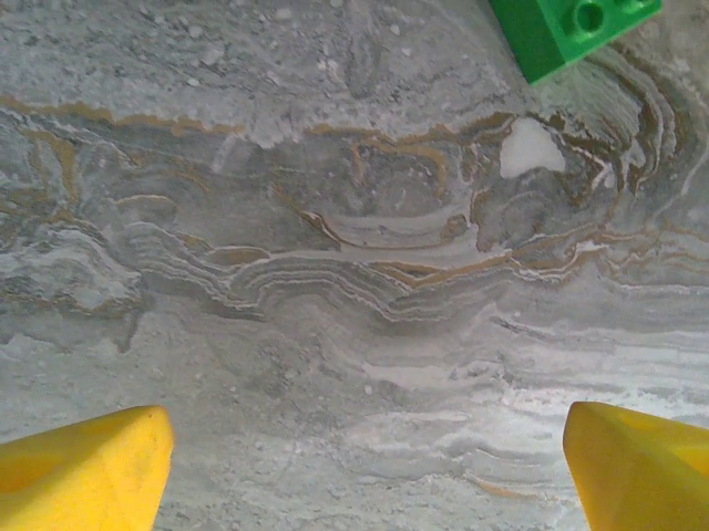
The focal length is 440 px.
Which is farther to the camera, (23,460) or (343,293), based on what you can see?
(343,293)

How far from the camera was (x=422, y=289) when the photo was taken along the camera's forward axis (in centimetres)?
13.5

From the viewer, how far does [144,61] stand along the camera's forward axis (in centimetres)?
11.7

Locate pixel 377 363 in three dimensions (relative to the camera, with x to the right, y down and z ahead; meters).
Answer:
(0.005, 0.030, 0.135)

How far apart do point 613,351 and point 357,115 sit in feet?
0.377

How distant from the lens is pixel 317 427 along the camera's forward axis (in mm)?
135

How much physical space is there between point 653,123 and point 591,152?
0.077 ft

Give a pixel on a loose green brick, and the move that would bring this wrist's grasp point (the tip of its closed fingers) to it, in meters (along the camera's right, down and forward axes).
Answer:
[571,27], offset (0.052, -0.096, 0.016)

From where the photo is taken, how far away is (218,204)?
0.406 ft

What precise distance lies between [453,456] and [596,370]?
57mm

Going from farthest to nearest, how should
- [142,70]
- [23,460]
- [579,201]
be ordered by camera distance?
[579,201]
[142,70]
[23,460]

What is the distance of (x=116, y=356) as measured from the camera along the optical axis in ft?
0.410

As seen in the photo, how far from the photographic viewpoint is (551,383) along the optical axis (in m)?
0.144

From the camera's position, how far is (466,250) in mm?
135

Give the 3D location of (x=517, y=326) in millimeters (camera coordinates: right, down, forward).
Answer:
(51, 20, 140)

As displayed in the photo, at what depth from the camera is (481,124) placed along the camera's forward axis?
131 millimetres

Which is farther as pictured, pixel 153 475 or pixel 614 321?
pixel 614 321

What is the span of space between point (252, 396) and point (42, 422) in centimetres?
6.0
